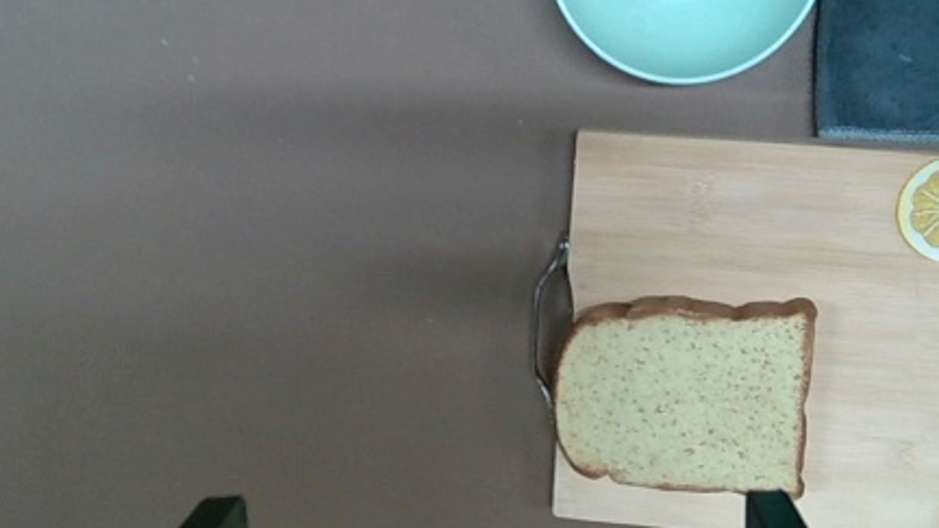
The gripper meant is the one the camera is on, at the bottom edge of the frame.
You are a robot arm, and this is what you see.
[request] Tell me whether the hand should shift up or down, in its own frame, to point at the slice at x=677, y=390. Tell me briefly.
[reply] The gripper should go down.
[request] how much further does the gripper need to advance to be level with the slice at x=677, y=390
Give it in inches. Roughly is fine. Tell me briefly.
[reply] It's 12 inches.
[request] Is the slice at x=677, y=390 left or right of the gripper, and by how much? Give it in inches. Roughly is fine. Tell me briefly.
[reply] Approximately 3 inches right.
